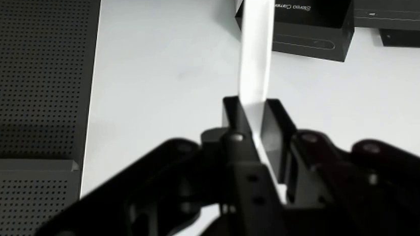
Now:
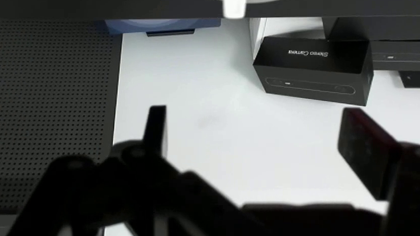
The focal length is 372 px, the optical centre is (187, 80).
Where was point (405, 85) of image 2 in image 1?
[384, 43]
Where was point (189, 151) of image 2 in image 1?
[167, 103]
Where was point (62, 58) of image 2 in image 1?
[38, 4]
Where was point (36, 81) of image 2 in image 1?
[11, 27]
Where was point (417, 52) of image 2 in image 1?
[398, 10]
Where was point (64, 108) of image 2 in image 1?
[41, 55]
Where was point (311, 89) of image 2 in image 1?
[291, 44]
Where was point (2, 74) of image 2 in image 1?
out of view
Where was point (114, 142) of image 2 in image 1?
[93, 90]
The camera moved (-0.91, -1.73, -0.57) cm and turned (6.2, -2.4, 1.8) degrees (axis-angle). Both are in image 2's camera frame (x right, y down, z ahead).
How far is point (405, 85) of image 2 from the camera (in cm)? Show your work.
Match in image 1: (384, 43)
Lens distortion: small
Corrected for the turn = (384, 43) rotated by (-6.2, 2.4, -1.8) degrees = (403, 76)
Shift in y = 76 − 85 = -9 px, too small to triangulate
Estimated depth ≈ 81.9 cm
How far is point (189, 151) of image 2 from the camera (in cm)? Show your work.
Match in image 1: (167, 103)
Lens distortion: small
Corrected for the turn = (167, 103) rotated by (-6.2, 2.4, -1.8) degrees = (184, 144)
Shift in y = 144 − 151 = -7 px, too small to triangulate
Estimated depth ≈ 75.9 cm
